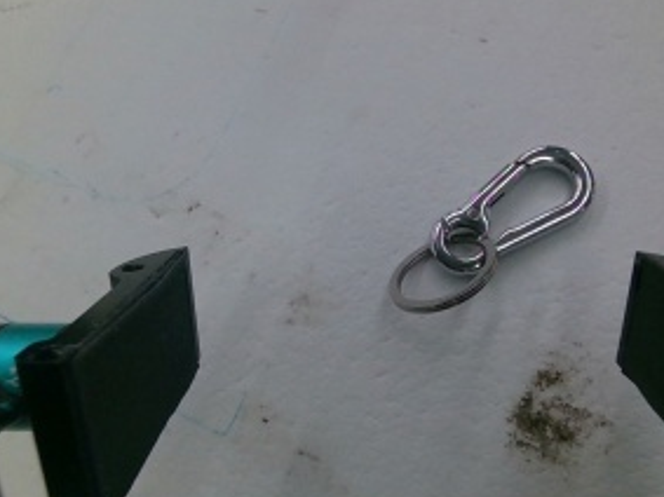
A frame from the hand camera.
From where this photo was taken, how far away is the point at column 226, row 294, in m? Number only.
0.163
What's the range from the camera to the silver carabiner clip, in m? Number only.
0.144
